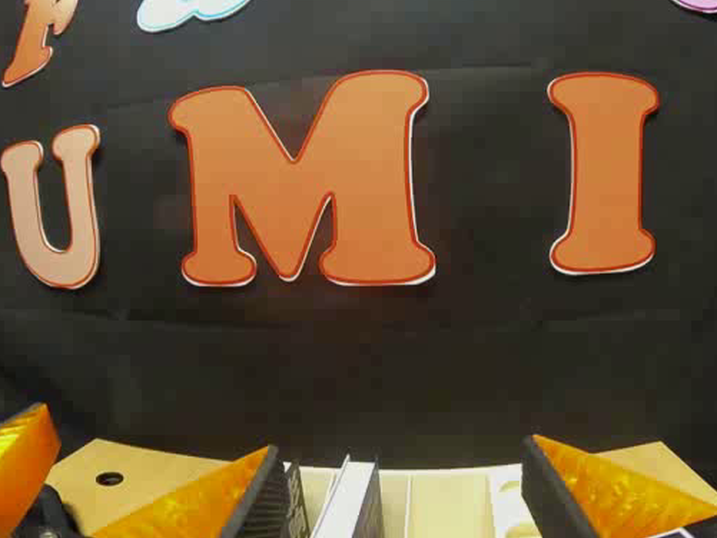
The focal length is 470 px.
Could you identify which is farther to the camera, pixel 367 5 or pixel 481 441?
pixel 481 441

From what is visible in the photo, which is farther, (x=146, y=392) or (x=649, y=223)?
(x=146, y=392)

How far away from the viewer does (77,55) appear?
615 millimetres

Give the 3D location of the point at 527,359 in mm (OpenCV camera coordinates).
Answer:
(241, 150, 617)

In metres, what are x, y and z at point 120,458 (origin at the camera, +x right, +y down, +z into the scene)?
(-0.472, 0.426, 0.745)

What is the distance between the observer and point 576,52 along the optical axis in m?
0.511

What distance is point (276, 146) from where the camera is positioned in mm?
583

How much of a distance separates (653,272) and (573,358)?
18.5cm

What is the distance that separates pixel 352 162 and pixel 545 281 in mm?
313

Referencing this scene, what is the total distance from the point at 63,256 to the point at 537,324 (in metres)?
0.782

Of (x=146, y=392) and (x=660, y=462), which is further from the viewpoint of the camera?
(x=146, y=392)

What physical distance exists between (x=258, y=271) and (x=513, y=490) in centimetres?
45.3

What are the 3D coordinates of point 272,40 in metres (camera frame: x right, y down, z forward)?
(-0.126, -0.363, 0.566)

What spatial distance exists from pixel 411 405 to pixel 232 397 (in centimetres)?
29.0

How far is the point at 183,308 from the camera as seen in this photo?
0.676 meters

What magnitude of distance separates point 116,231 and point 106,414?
430mm

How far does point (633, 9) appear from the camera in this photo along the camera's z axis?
0.484 meters

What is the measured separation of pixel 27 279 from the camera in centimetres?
72.2

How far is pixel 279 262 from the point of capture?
2.042ft

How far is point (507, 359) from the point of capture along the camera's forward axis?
62.1cm

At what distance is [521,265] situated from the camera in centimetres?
58.1
